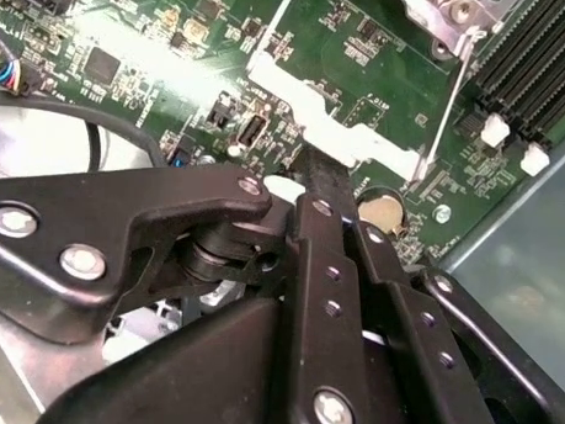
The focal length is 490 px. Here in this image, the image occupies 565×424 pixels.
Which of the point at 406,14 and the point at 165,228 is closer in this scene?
the point at 165,228

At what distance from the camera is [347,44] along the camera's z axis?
174 mm

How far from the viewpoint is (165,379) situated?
2.47 inches

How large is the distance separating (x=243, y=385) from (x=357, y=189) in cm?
14.4

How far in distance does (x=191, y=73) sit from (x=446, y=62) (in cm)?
9.3

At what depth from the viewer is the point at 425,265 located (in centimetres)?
21.9

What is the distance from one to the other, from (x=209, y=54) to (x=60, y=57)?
5.5 centimetres

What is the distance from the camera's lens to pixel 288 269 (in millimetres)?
96

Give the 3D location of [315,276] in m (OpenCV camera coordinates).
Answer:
(0.006, 0.012, 0.090)

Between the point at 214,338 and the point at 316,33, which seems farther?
the point at 316,33

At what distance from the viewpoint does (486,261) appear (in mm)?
199

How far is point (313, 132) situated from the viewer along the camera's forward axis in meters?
0.142

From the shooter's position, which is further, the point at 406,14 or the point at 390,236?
the point at 390,236

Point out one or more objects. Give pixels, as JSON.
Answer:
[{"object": "thin wire lever", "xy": [451, 101]}]

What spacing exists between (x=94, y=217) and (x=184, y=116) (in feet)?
0.380

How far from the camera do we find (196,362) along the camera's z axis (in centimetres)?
6.8

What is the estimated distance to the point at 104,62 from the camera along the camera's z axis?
178 mm

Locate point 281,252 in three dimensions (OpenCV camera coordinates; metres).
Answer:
(0.000, 0.009, 0.115)
